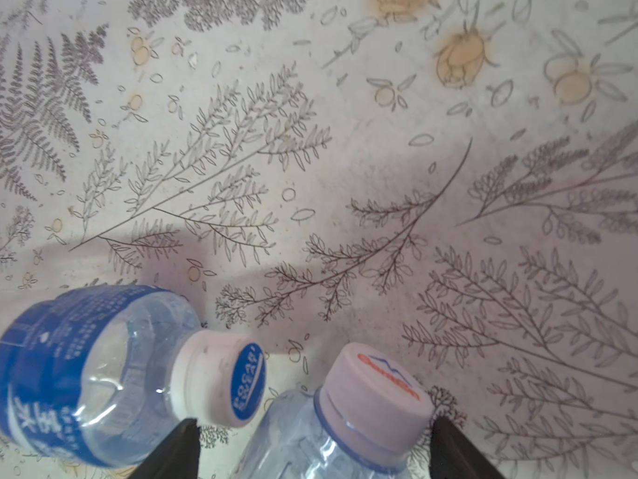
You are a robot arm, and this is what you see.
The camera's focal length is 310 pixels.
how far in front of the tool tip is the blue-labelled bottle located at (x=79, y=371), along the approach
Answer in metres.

0.011

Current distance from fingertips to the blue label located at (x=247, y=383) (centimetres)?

3.2

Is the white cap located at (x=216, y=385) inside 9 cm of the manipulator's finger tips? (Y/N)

Y.

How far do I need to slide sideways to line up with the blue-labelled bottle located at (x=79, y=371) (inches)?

left: 3.0

